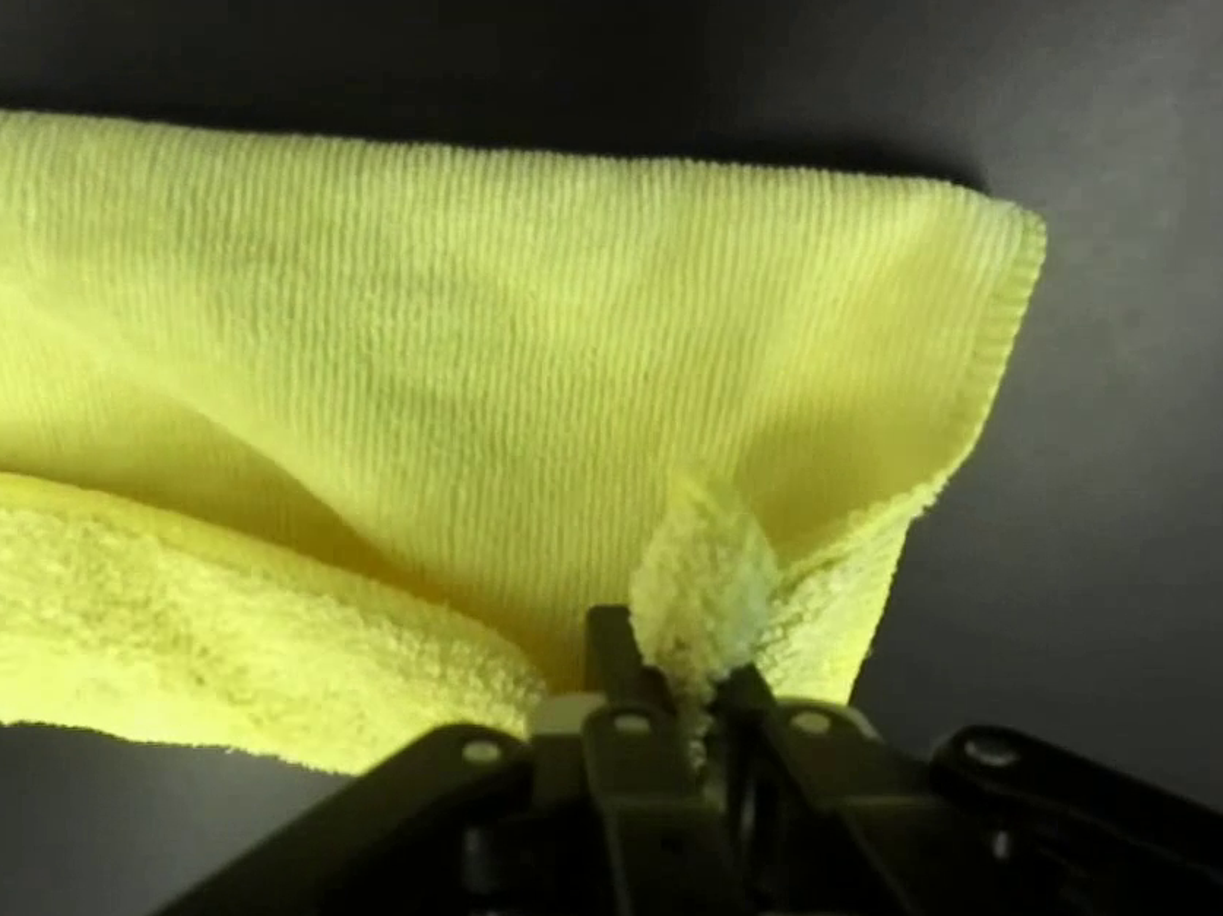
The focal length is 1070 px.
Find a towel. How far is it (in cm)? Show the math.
Location: (152, 433)
Opposite edges: (242, 749), (287, 137)
Size in pixels = √((287 − 242)² + (749 − 137)²) = 614 px
True size ≈ 11.2 cm
Depth = focal length × true size ÷ size in pixels = 1070 × 11.2 ÷ 614 = 19.5 cm
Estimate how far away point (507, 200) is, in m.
0.17
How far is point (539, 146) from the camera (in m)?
0.17
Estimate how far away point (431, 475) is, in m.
0.19
